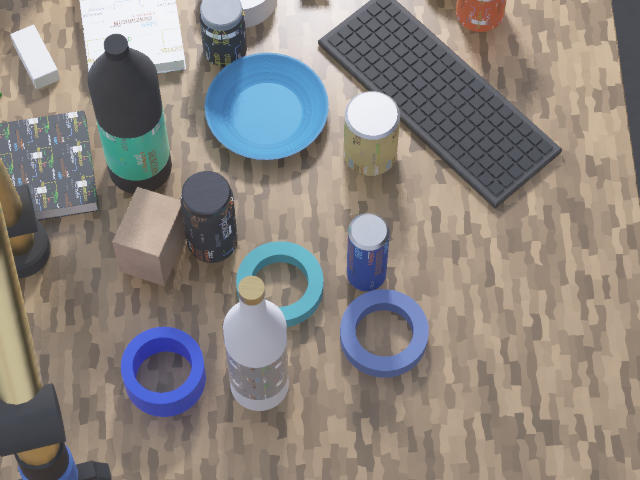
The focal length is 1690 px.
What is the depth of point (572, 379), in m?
2.20
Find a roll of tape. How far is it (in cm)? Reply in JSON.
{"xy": [155, 345], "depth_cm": 218.9}
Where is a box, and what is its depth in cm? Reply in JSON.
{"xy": [35, 57], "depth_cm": 237.7}
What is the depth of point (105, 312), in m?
2.24
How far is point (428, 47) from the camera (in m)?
2.40
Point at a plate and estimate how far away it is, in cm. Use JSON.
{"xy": [266, 106], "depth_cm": 237.0}
